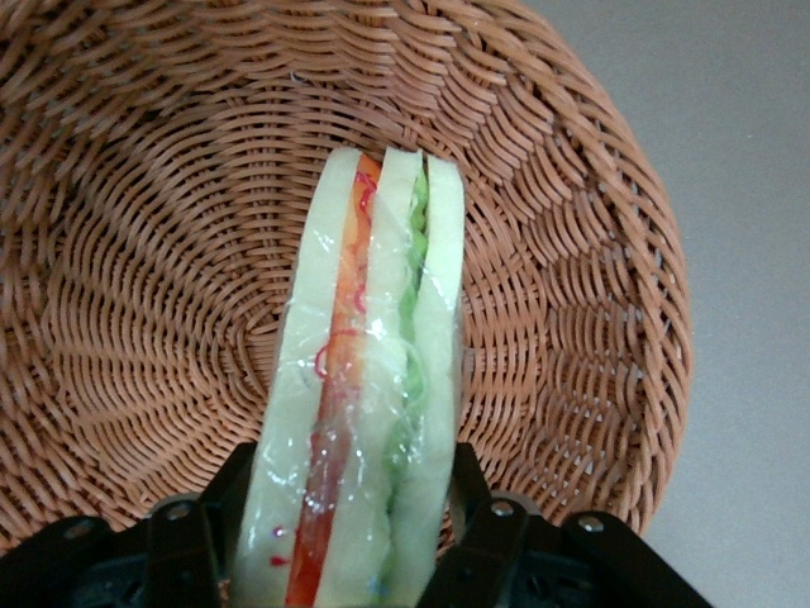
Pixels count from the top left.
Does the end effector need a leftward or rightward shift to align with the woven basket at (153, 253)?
Hmm, left.
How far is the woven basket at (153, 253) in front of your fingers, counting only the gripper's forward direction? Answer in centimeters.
About 4.8 centimeters.
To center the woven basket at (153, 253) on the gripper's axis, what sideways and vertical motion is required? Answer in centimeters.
Move the gripper 9.1 centimeters left and 6.9 centimeters up.
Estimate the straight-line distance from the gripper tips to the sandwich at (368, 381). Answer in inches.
About 2.0 inches from the sandwich at (368, 381).
